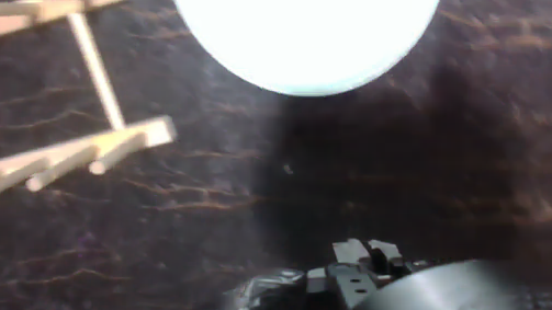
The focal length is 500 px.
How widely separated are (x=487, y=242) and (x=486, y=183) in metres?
0.05

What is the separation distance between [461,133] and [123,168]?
28.8 centimetres

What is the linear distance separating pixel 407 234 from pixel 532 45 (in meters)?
0.19

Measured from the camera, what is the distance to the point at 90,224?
0.45m

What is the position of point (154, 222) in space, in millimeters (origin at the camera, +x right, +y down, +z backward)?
(-108, 61, -445)

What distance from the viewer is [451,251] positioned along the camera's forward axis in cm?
44.0

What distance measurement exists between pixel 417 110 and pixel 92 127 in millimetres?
273

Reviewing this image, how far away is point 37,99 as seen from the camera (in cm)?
41.8

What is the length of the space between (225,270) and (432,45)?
0.26 meters

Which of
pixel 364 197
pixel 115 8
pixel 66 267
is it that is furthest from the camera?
pixel 66 267

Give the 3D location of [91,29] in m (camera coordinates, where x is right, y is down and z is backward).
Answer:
(-0.148, -0.101, -0.399)

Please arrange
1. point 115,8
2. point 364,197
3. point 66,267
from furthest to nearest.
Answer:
point 66,267, point 364,197, point 115,8

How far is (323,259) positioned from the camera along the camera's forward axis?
1.465ft

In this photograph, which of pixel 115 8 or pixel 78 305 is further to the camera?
pixel 78 305

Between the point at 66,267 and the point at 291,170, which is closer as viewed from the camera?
the point at 291,170

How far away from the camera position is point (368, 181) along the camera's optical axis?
426mm

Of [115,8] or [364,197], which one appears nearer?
[115,8]

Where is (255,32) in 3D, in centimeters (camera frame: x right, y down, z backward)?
(-1.7, -9.8, -39.2)

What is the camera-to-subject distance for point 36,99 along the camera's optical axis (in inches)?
16.44

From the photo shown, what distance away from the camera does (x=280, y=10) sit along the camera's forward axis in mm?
388

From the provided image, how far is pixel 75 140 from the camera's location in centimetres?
42.4

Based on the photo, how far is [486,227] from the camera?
0.43 metres

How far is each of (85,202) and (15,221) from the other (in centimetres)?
6.7
